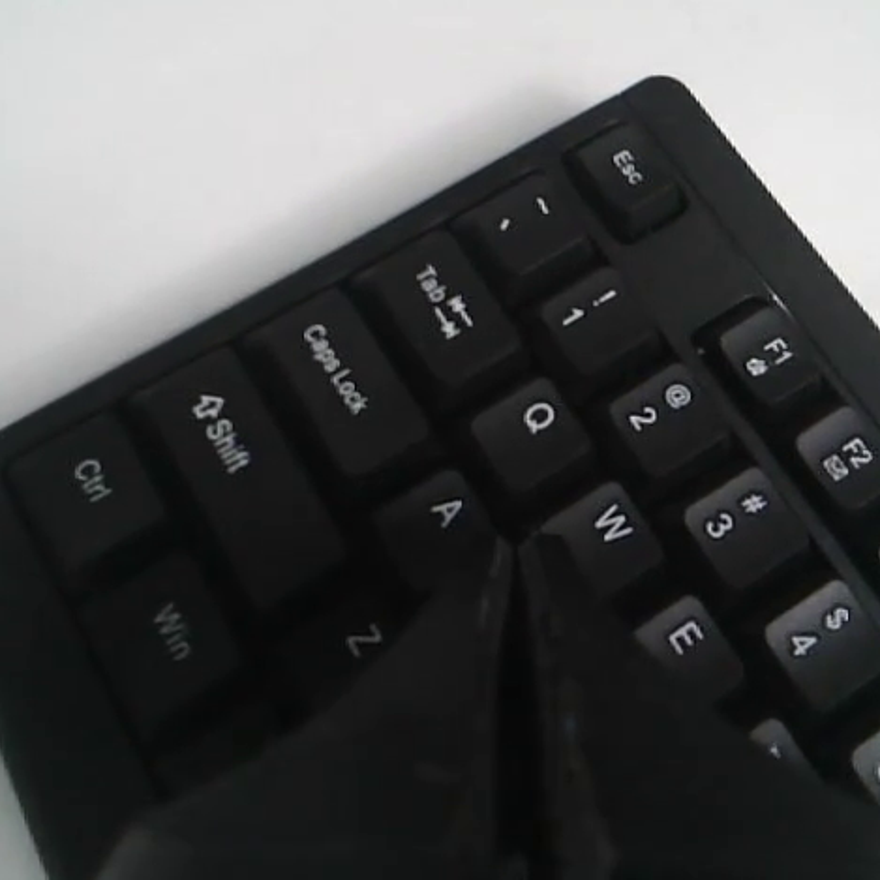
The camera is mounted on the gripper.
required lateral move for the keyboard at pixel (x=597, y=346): right
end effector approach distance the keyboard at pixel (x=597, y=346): 3.5 cm
